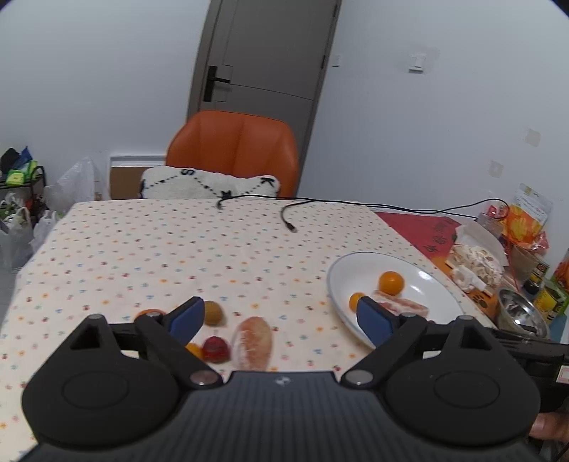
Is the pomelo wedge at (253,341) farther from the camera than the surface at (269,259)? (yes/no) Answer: No
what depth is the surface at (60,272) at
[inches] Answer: That's 10.1 inches.
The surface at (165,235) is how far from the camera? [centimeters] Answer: 39.2 centimeters from the camera.
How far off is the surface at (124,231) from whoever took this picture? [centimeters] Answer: I'd say 37.6 centimeters.
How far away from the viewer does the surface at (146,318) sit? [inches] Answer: About 3.5 inches from the camera.
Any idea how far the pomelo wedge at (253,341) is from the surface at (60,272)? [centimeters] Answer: I get 27.2 centimeters.
